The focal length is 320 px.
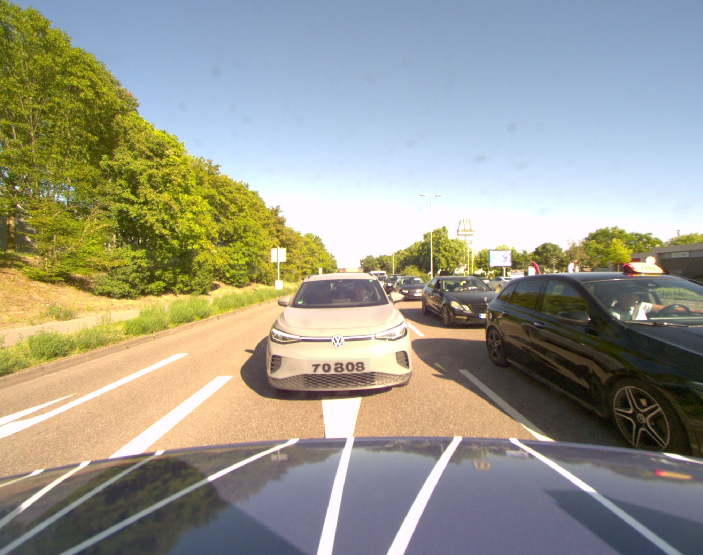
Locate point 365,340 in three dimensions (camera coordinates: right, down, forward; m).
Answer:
(0.16, 0.74, 3.72)

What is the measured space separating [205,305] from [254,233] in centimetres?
1676

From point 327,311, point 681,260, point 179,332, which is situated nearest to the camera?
point 327,311

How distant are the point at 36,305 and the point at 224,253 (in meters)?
12.4

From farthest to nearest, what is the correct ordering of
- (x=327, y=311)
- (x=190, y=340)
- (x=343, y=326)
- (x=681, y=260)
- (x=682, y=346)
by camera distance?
(x=681, y=260)
(x=190, y=340)
(x=327, y=311)
(x=343, y=326)
(x=682, y=346)

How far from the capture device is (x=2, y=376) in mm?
4935

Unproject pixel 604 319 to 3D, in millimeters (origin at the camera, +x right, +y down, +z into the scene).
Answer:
(3382, 562, 4244)

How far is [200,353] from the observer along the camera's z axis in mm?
7447

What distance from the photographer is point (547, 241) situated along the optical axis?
213 ft

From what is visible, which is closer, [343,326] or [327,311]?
[343,326]

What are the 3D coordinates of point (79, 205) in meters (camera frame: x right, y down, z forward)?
(-14.69, -3.87, 17.11)

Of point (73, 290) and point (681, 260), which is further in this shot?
point (681, 260)

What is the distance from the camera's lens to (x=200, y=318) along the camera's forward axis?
11.4m

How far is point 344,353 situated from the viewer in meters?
3.58

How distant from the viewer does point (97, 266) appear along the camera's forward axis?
16.6 metres

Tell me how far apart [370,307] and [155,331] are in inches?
278

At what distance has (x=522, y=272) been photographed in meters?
62.9

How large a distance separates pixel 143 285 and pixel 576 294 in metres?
17.4

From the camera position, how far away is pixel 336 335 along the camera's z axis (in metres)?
3.85

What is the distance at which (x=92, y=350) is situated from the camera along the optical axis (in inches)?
264

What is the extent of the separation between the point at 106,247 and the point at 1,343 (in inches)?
424

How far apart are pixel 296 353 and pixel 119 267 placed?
50.0 feet

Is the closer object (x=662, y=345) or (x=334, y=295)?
(x=662, y=345)
